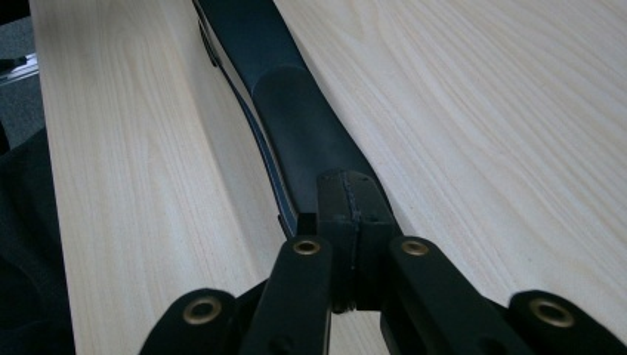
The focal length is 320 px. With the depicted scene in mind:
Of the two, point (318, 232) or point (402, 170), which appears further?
point (402, 170)

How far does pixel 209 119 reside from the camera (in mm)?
224

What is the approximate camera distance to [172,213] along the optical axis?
19.8 centimetres

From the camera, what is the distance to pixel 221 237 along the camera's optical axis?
0.624 feet

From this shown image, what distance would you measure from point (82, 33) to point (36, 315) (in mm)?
220

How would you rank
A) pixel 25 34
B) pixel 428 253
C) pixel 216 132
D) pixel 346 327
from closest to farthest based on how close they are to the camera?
pixel 428 253 → pixel 346 327 → pixel 216 132 → pixel 25 34

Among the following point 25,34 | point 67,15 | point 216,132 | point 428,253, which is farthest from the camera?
point 25,34

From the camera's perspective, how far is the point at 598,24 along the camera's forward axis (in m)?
0.236

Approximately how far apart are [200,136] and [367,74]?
12.5 cm

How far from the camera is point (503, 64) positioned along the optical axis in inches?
8.93

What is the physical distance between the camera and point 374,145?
0.207 m

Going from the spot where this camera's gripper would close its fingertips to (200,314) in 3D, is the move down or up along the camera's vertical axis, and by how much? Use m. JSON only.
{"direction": "down", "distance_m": 0.018}

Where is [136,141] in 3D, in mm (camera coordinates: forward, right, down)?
(221, -122, -25)

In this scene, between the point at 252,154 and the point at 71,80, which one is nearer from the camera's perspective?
the point at 252,154

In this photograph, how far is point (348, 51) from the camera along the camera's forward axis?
0.789 feet

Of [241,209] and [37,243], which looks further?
[37,243]

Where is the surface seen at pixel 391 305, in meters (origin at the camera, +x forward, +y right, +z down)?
(0.076, 0.018, 0.030)

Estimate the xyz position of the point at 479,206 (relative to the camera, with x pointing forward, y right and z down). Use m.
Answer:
(0.187, 0.098, 0.017)

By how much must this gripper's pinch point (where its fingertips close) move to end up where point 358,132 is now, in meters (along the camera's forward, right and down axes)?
(0.100, 0.021, -0.036)

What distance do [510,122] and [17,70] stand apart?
1.430m

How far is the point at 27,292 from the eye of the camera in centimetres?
20.4

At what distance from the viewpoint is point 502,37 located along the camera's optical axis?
236mm

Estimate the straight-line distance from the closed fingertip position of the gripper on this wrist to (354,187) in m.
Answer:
0.010

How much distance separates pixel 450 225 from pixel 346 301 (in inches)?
4.77

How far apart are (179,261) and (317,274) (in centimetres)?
14.7

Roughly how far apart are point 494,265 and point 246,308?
0.157 metres

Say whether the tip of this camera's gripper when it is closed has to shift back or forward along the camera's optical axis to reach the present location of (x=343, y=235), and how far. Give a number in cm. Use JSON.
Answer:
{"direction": "back", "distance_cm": 3.0}
